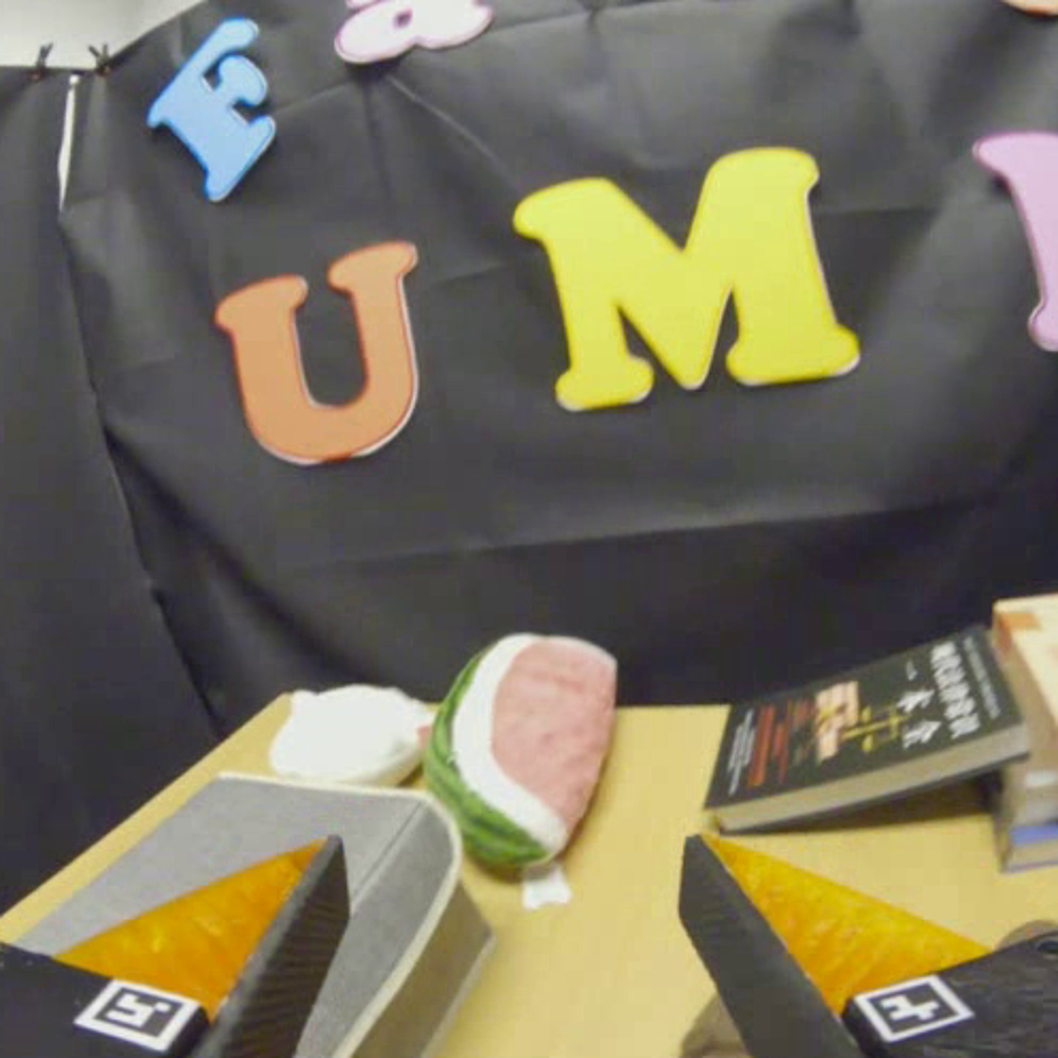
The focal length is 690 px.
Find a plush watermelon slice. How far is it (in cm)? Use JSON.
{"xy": [520, 726], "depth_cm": 53.7}
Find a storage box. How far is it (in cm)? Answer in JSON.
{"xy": [416, 935], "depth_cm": 33.9}
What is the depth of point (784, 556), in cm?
77.1
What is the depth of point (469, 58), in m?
0.693
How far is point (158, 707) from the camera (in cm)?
106.4
